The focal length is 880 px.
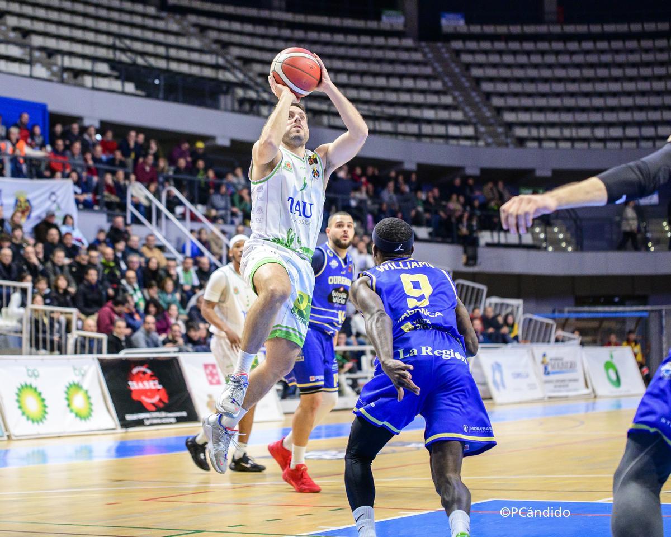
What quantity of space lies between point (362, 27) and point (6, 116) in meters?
17.4

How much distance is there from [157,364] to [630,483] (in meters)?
10.9

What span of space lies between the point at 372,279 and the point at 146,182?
15.1 meters

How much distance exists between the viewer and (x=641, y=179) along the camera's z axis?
289cm

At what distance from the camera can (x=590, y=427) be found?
39.4 ft

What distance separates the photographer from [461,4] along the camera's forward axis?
118 ft

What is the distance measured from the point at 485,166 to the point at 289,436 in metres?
23.9

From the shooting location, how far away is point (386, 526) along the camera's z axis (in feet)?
16.0

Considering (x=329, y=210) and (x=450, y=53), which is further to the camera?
(x=450, y=53)

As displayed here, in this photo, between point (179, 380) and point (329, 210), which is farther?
point (329, 210)

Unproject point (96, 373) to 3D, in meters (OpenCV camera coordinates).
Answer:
(-3.33, 1.47, 12.24)

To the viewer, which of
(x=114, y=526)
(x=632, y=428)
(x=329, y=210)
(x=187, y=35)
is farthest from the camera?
(x=187, y=35)

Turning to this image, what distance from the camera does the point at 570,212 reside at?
2814cm

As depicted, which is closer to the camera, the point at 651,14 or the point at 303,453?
the point at 303,453

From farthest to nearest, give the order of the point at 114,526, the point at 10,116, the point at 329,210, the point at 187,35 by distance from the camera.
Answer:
the point at 187,35
the point at 329,210
the point at 10,116
the point at 114,526

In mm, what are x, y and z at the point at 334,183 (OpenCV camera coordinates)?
(-38, -2303, 23891)

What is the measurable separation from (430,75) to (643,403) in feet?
99.9

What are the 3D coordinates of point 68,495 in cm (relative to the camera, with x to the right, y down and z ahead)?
(-195, 166, 641)

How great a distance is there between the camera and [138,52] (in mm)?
22844

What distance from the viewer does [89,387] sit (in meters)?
12.1

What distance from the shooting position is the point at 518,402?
725 inches

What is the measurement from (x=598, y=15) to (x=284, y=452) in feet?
107

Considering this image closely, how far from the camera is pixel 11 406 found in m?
11.2
